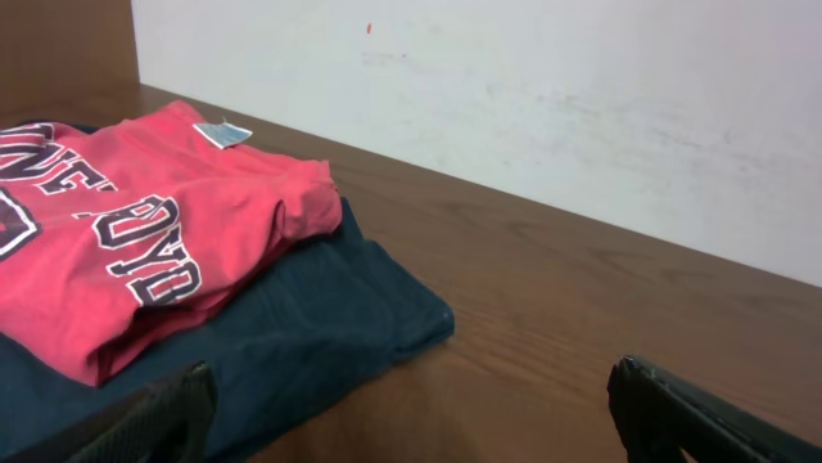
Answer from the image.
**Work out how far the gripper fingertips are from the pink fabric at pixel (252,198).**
19.3 cm.

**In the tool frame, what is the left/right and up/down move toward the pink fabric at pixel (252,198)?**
Left: 9.8 cm, down: 2.1 cm.

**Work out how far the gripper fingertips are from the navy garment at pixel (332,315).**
17.5 cm.

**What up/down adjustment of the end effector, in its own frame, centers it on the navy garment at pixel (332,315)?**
Down: 9.0 cm.

